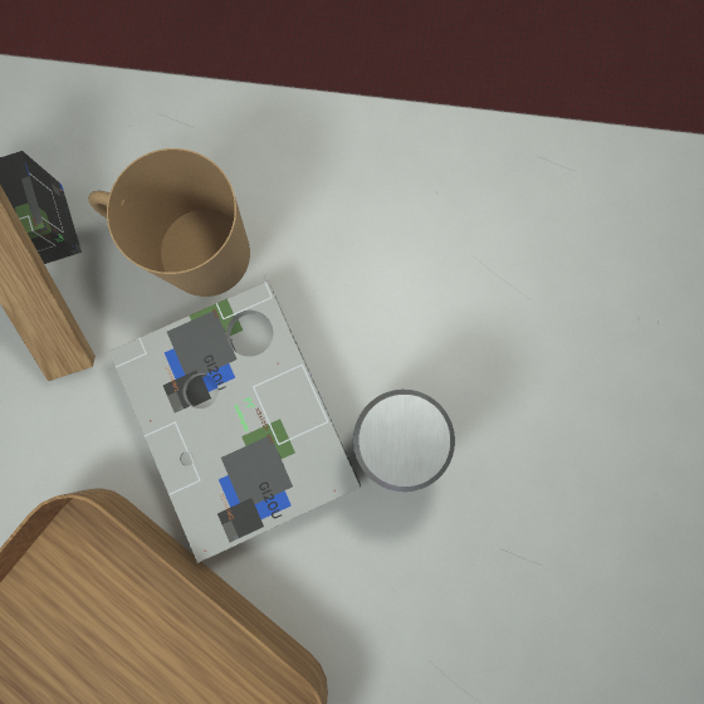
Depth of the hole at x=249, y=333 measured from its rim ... 1.8 centimetres
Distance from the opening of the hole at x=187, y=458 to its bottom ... 0.4 centimetres
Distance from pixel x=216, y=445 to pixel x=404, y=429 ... 16.5 centimetres
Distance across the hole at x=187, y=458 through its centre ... 1.2 centimetres
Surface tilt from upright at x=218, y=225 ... 90 degrees
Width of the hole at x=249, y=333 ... 3.9 centimetres
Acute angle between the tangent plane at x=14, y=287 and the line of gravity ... 51 degrees
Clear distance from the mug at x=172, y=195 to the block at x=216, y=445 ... 1.3 centimetres
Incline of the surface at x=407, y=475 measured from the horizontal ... 0 degrees
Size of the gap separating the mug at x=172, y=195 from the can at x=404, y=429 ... 15.4 centimetres
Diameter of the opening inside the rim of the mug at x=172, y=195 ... 9.2 centimetres
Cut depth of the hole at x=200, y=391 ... 1.2 centimetres
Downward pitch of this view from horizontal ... 83 degrees
